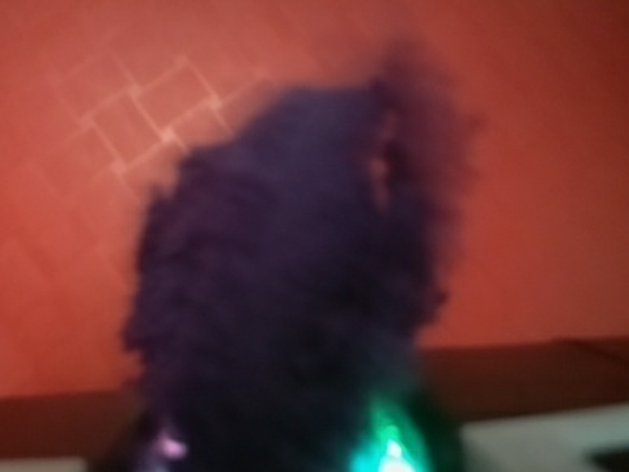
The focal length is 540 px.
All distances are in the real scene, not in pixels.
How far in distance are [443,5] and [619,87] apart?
0.034 m

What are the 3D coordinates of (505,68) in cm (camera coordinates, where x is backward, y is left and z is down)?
(-9.1, -3.2, -2.8)

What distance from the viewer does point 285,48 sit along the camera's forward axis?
8.5 cm

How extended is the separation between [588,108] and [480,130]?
20 millimetres

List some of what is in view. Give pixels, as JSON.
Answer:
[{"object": "rag", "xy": [292, 261]}]

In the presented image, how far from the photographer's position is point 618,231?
0.090 metres

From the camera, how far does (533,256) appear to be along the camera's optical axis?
8.6cm

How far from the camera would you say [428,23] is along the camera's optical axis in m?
0.090

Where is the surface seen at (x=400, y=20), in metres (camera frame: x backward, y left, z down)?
(-0.089, -0.014, -0.035)

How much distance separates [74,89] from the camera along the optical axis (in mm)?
79

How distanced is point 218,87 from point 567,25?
0.061 meters

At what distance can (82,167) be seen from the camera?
0.257ft

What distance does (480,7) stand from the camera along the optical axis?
0.092m

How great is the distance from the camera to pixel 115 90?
3.17 inches
